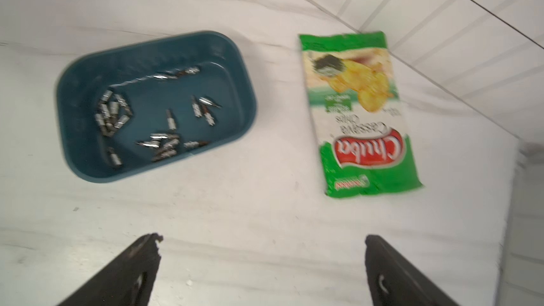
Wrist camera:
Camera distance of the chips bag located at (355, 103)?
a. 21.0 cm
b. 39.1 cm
b
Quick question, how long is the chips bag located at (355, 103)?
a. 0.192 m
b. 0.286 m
b
